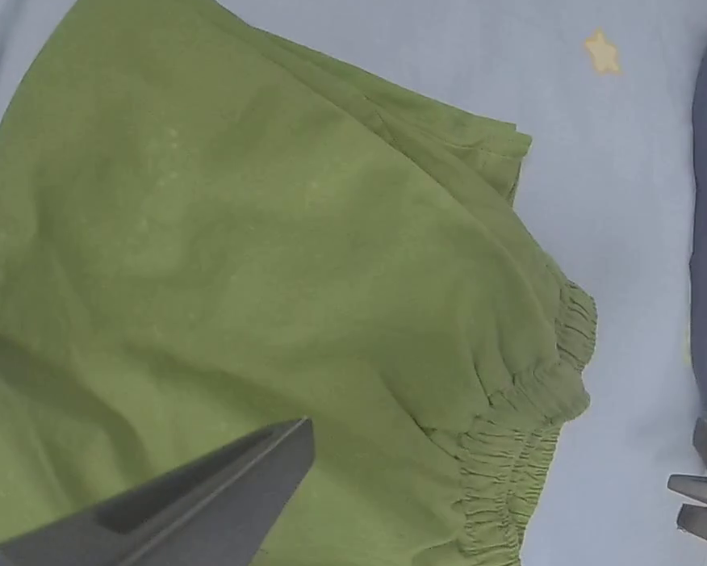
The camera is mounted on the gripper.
How far off is point 545,545 from whoever took this picture?
=> about 0.243 m
Work out how far point 220,34 is from the camera's viewpoint.
=> about 0.168 m
From the camera, how far is point 626,435?
=> about 0.254 m
Which has more distance from the camera: point 684,20 or point 397,366?
=> point 684,20
the depth at point 615,199?
=> about 0.241 m
So how far away from us is point 386,132 in this picture?
=> about 0.180 m
